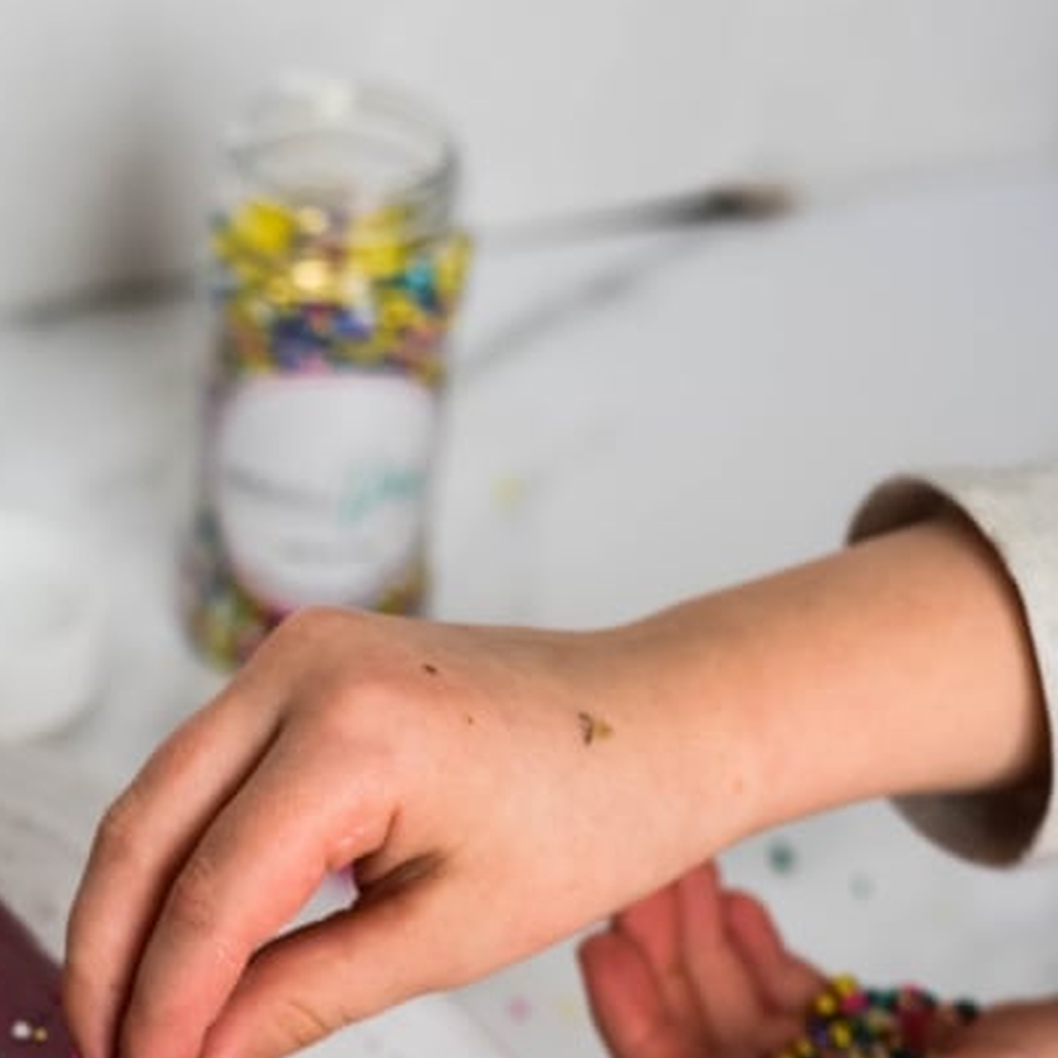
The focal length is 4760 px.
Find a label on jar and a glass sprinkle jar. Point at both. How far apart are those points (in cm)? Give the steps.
Label on jar: at (322, 482), depth ≈ 100.0 cm
Glass sprinkle jar: at (322, 359), depth ≈ 99.2 cm
Offset in the image plane ≈ 2.5 cm
Depth offset = 100.0 − 99.2 = 0.8 cm
Straight-line distance = √(offset in the image plane² + depth offset²) = √(2.5² + 0.8²) = 2.6 cm
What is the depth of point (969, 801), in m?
0.906
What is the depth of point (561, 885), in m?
0.831
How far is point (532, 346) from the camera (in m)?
1.157
